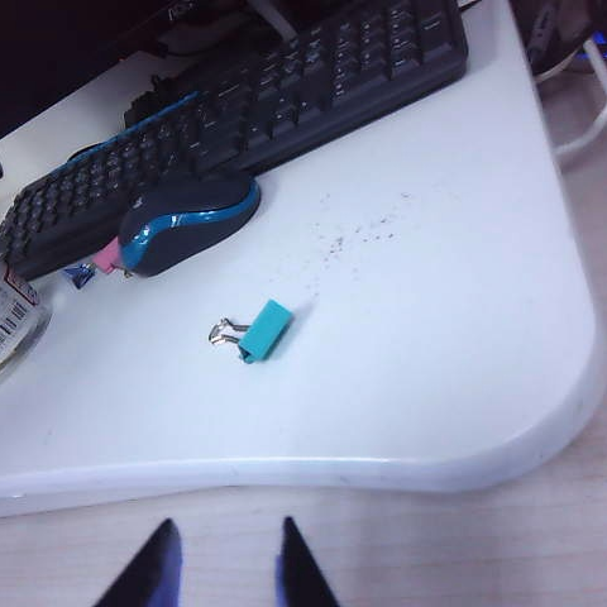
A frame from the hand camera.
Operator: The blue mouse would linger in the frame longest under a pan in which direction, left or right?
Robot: left
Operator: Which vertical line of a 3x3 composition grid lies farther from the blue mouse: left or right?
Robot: right
